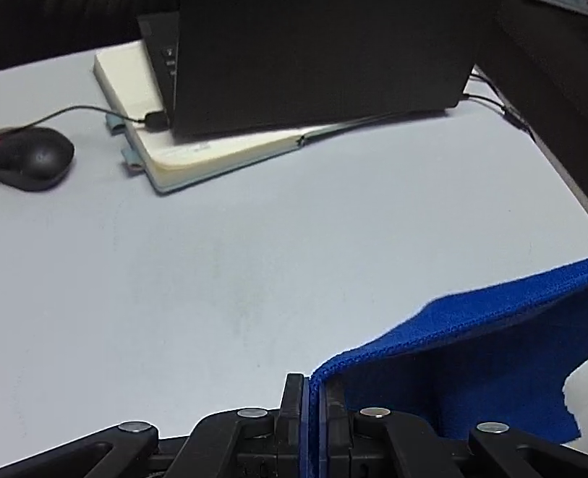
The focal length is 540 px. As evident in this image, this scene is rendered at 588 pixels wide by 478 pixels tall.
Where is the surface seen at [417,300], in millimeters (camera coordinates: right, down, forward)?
(102, 50, 438)

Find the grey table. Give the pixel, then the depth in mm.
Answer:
(129, 286), 414 mm

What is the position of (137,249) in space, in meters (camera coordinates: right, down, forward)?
(-0.129, 0.008, 0.434)

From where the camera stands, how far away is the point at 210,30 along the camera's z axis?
1.291 feet

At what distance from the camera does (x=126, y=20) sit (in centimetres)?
83.6

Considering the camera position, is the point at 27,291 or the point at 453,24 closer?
the point at 27,291

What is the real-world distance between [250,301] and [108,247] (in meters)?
0.13

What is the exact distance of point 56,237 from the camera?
431mm

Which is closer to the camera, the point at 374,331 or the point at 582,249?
the point at 374,331

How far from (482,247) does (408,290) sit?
9.5 centimetres

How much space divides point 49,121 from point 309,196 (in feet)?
0.91

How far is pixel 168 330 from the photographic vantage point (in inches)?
15.58

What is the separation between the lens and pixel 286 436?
0.11m

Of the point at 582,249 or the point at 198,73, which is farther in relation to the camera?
the point at 582,249

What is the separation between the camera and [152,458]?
0.290 feet

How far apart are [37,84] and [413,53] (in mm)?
402

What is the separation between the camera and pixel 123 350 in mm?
381

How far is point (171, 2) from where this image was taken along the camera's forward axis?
0.85 metres
